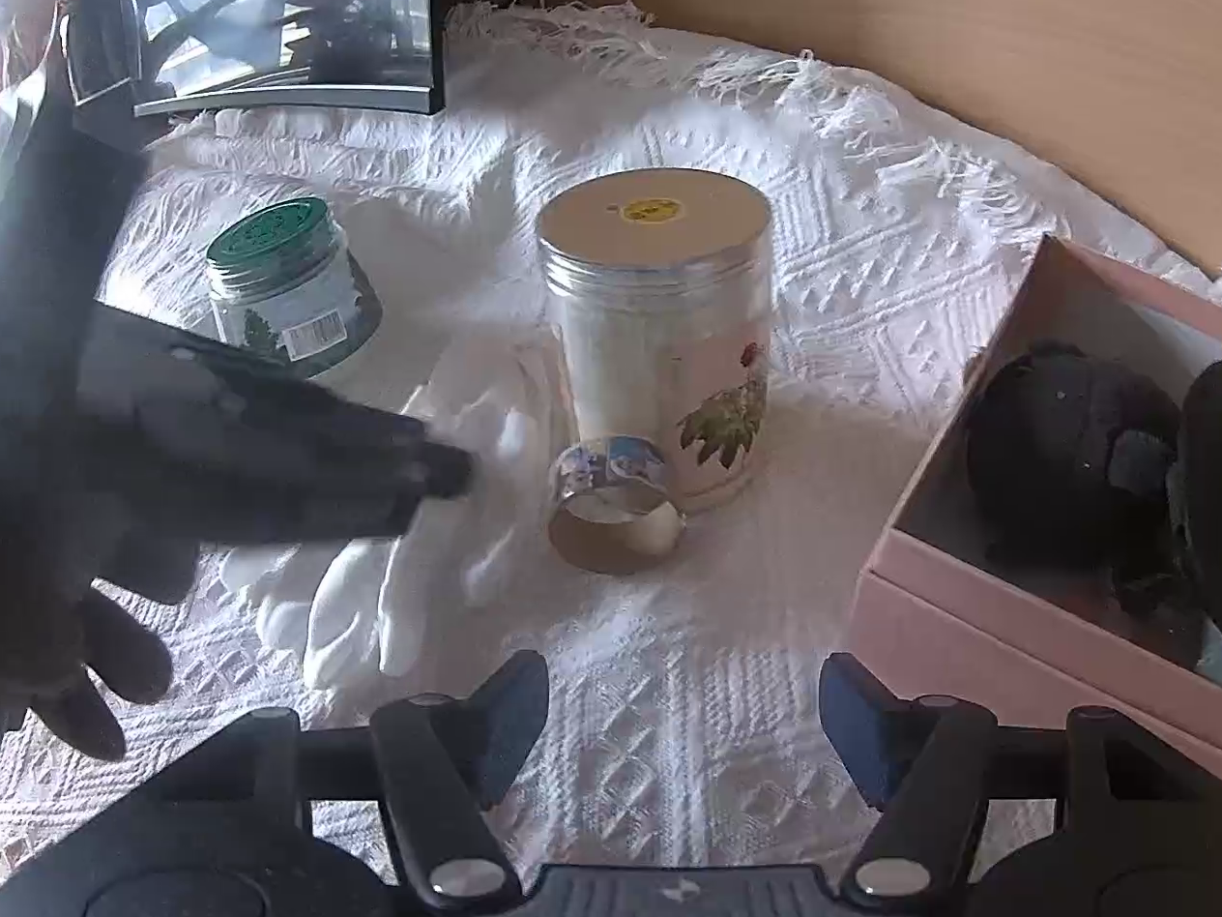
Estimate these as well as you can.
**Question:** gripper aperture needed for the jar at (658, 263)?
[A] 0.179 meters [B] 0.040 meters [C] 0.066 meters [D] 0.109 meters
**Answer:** [C]

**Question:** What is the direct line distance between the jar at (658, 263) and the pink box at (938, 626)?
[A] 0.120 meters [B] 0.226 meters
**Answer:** [A]

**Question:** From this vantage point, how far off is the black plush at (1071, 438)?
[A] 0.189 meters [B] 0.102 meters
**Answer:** [A]

